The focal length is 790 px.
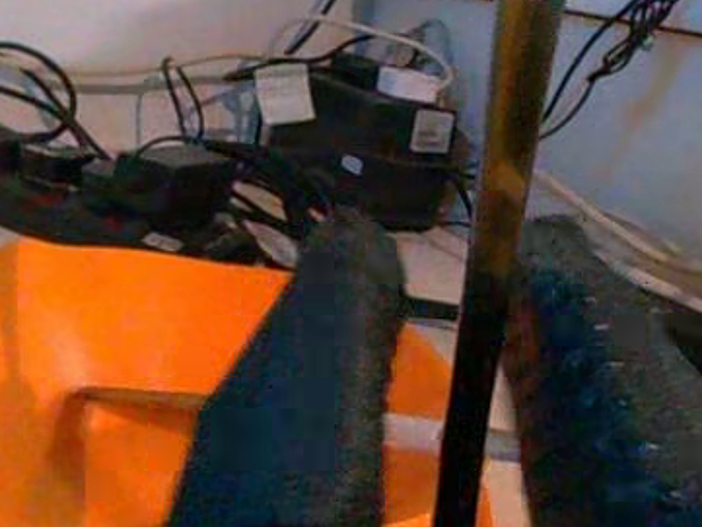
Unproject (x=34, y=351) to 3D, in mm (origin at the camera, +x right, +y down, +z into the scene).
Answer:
(-119, 32, 303)

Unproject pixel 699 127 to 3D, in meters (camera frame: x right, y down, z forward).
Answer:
(0.221, -0.086, 0.477)

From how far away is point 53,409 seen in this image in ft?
0.992

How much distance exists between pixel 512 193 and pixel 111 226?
42.9cm

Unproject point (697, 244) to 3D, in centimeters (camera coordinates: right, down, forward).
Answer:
(22.0, -1.2, 48.5)

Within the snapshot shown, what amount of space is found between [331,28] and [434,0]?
0.399 feet

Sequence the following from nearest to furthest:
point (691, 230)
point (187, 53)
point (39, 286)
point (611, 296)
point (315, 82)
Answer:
point (611, 296) < point (39, 286) < point (691, 230) < point (315, 82) < point (187, 53)

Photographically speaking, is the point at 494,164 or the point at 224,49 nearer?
the point at 494,164

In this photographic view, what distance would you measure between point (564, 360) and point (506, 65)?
0.030 meters

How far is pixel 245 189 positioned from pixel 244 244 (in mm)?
120

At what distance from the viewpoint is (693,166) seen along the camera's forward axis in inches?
19.00

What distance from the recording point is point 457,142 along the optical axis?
25.35 inches

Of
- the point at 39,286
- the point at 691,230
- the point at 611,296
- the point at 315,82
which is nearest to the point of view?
the point at 611,296

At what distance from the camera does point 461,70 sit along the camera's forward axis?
26.77 inches

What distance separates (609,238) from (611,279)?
47.7 centimetres

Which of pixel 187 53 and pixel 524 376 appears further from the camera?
pixel 187 53

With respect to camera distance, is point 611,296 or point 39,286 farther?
point 39,286

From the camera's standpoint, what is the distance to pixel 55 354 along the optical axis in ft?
1.010

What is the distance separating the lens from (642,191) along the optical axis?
51.6 centimetres

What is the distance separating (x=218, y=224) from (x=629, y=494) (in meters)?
0.447

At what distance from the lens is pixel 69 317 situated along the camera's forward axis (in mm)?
314

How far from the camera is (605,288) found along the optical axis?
8.1 cm

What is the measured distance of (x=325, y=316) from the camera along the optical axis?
77 mm
